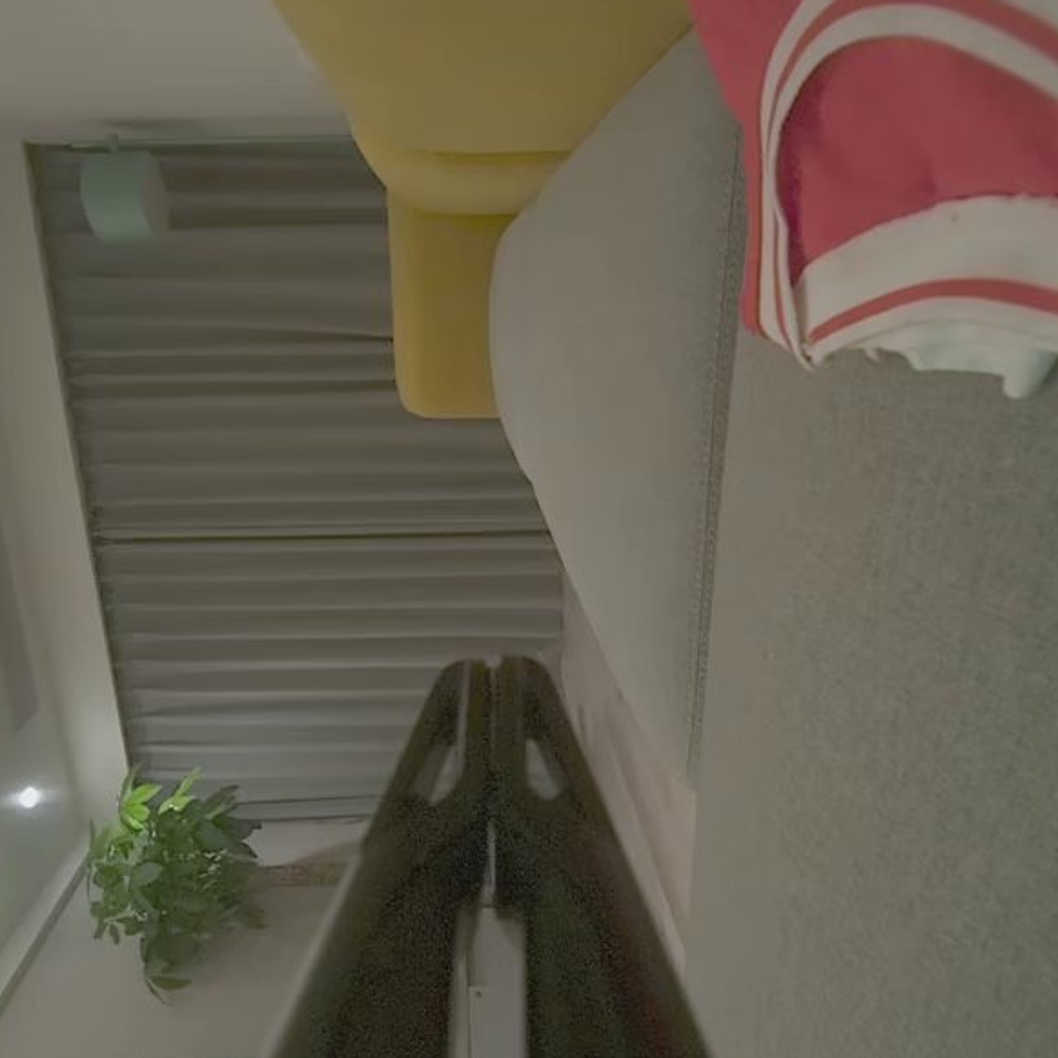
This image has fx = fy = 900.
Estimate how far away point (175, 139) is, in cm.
326.0
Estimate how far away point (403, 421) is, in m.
3.674
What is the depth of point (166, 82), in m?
2.308
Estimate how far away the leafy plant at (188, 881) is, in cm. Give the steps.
Physical span ≈ 59.6 cm
Edge pixels: (87, 891), (246, 876)
Span in the image = sqrt((246 - 87)^2 + (891 - 876)^2) = 160 px
Depth = focal length * physical span / span in the image = 900 * 59.6 / 160 = 335.2 cm
